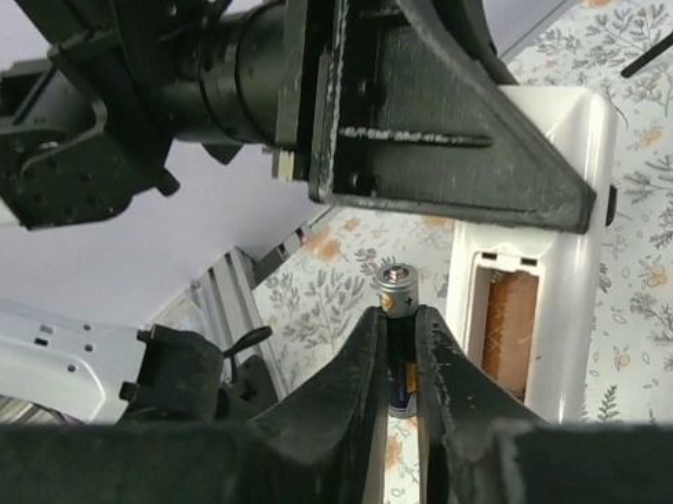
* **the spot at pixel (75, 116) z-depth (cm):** 27.1
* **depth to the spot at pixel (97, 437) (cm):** 3.6
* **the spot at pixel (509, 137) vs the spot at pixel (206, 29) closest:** spot at pixel (509, 137)
